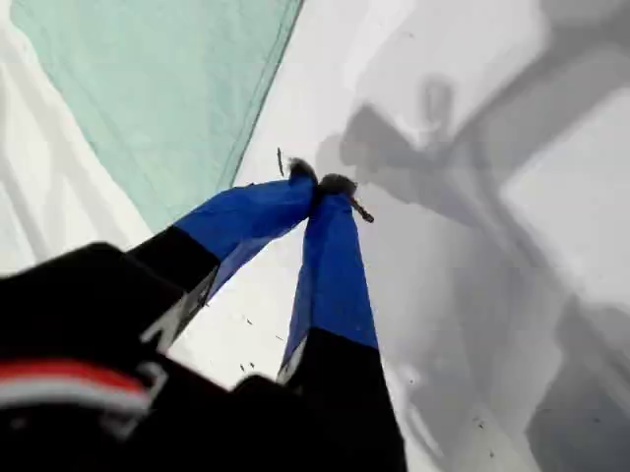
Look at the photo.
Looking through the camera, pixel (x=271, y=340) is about 11.0 inches away.
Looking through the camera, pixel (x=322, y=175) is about 8.8 inches away.
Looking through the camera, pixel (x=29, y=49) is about 16.3 inches away.
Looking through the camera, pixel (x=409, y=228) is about 7.8 inches away.
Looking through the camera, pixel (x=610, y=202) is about 5.8 inches away.
